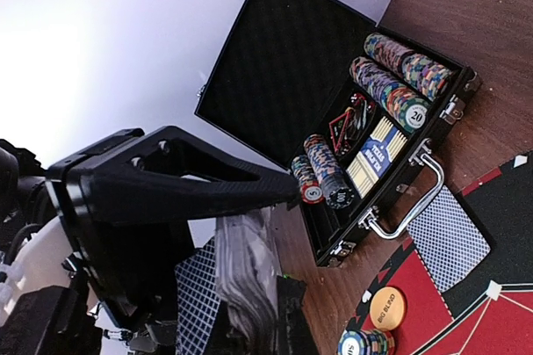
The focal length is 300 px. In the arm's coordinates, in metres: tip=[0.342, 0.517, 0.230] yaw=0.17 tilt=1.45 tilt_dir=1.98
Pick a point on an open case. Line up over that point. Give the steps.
Open case: at (287, 56)
Spot straight below the gripper: (501, 314)
Error right in the picture ~ -0.044 m
Error up in the picture ~ 0.429 m
Picture right, in the arm's axes = (cos(yaw), sin(yaw)) = (cos(0.17), sin(0.17)) = (0.986, 0.169)
Picture up, in the arm's axes = (-sin(yaw), cos(yaw)) = (-0.169, 0.986)
Move = error right * picture right + error up * picture up = -0.044 * (0.986, 0.169) + 0.429 * (-0.169, 0.986) = (-0.116, 0.416) m
New position = tip + move = (0.342, 0.517) + (-0.116, 0.416) = (0.226, 0.933) m
Distance to move = sqrt((-0.116)**2 + 0.416**2) = 0.432 m
Already lined up (within 0.02 m)? 0.432 >= 0.02, so no
